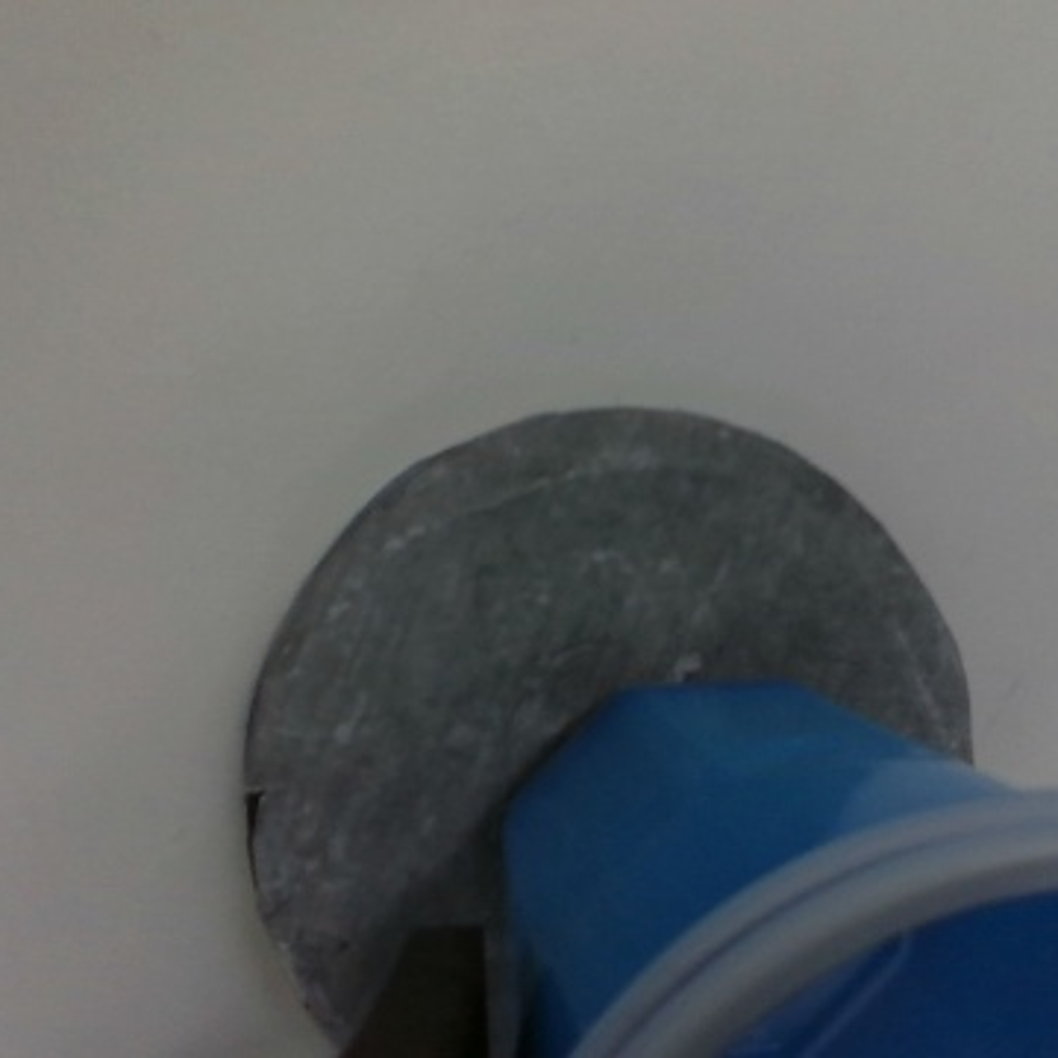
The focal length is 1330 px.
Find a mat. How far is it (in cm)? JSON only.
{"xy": [462, 648], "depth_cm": 15.8}
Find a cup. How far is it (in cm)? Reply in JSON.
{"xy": [789, 853], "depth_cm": 14.1}
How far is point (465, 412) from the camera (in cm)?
15.6
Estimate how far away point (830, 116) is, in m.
0.16
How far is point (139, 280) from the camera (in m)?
0.15
